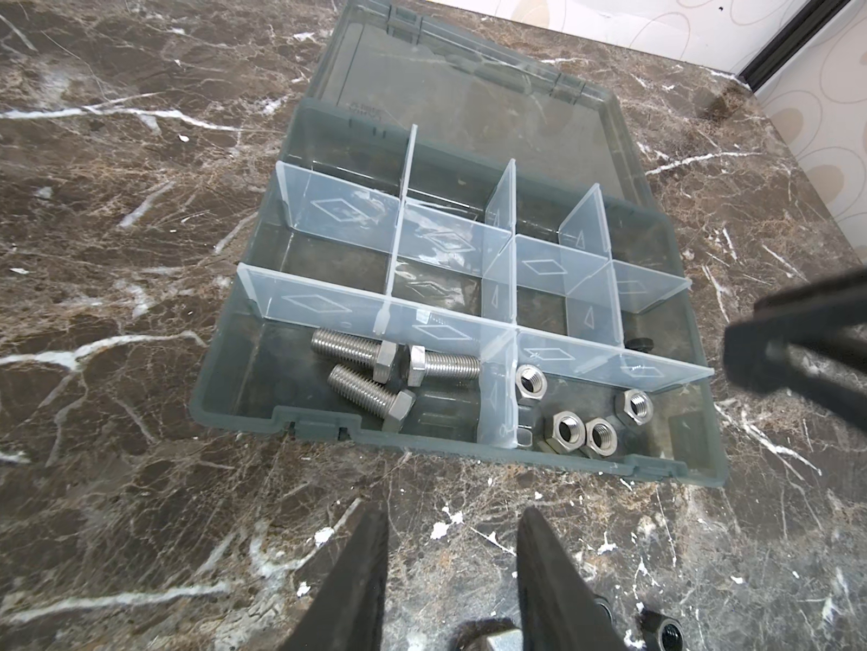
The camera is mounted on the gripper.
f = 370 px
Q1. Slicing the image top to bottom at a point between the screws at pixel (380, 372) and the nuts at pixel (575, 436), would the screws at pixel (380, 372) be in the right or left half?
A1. left

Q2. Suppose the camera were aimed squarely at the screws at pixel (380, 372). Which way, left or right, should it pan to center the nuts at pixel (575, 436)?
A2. right

